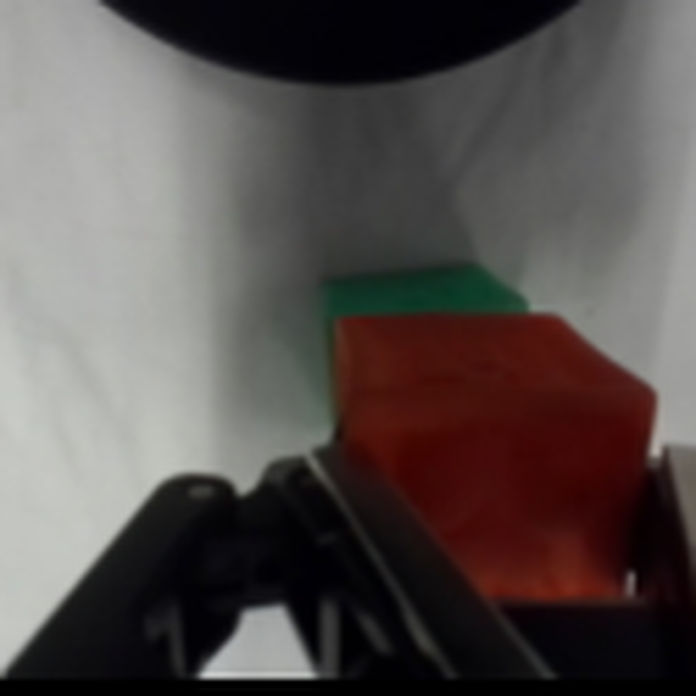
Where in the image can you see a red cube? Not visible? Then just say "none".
column 492, row 453
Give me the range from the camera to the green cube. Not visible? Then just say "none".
20.5 centimeters
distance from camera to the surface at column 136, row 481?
24.0 centimeters
